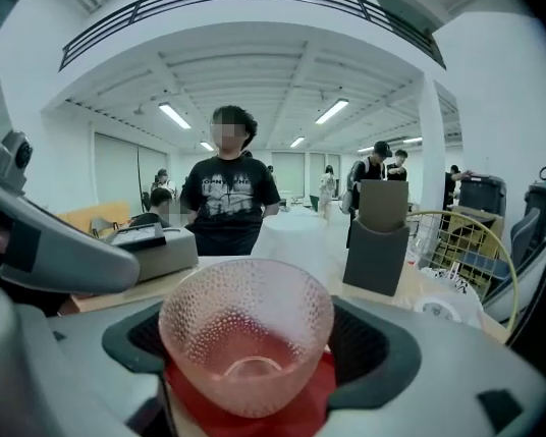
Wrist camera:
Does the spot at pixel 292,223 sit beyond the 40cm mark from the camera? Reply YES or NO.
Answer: NO
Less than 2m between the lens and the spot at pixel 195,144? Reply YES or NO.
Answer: NO
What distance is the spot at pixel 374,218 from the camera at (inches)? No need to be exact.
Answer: 9in
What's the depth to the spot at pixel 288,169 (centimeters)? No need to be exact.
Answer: 493cm
